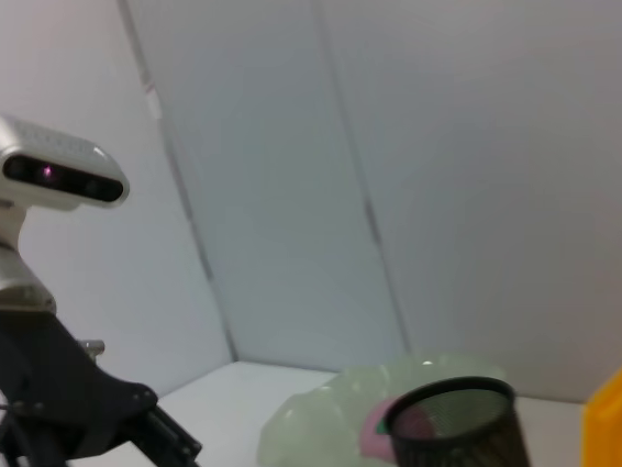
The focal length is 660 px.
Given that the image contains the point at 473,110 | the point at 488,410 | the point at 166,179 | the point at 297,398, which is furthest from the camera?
the point at 166,179

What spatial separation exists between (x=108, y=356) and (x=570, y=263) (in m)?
0.652

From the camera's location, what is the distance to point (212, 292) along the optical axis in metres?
1.034

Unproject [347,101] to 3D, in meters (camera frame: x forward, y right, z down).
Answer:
(0.676, 0.037, -0.134)

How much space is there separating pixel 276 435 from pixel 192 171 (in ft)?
1.556

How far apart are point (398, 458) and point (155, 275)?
2.143 feet

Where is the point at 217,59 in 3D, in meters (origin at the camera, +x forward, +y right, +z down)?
(0.830, -0.116, -0.214)

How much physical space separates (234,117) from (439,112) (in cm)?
32.6

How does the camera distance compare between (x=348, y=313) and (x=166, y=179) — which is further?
(x=166, y=179)

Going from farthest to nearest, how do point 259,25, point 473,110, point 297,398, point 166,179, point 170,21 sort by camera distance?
point 166,179 → point 170,21 → point 259,25 → point 297,398 → point 473,110

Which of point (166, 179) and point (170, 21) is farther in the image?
point (166, 179)

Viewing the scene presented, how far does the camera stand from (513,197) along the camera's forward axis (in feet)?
1.837

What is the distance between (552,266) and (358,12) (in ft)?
0.957

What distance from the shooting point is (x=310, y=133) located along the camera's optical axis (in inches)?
29.00

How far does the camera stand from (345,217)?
2.409 ft

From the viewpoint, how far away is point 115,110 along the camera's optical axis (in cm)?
96.9

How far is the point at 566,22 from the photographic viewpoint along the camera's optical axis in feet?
1.579

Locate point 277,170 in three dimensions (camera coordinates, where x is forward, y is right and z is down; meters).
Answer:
(0.805, -0.040, -0.076)

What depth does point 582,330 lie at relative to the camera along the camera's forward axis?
0.550m

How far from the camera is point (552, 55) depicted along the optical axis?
49.7cm

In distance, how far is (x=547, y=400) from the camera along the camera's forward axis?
0.600 meters

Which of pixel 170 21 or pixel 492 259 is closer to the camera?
pixel 492 259

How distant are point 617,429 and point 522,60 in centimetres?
30.1
